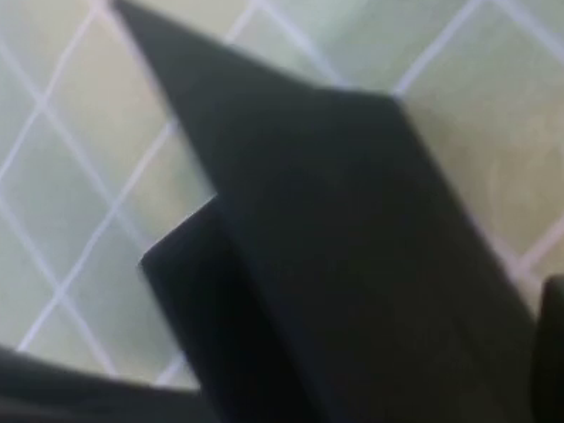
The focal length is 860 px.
**How far does the surface at (71,393) lie from the point of view of this shot (mm)?**
209 mm.

**What is the direct line distance between the surface at (49,14) and the surface at (540,110) (mm)?**
181 mm.

**For the log: distance between the surface at (43,135) and the surface at (273,36) (mm)?**
107 mm.

**For my depth test, please say which of the surface at (559,254) and the surface at (43,135) is the farther object.**
The surface at (43,135).

**What's the depth of the surface at (404,58) in this frame (mm)?**
214 mm.

**Relative to the camera, is the surface at (49,14) nearer than the surface at (540,110)? (yes/no)**
No.

**If you measured straight from the surface at (404,58) to the surface at (71,393) with a ruler, what would you get (mm)?**
115 mm.

**So how far away from us is the surface at (273,36) in this picture (mm)?**
238 mm.

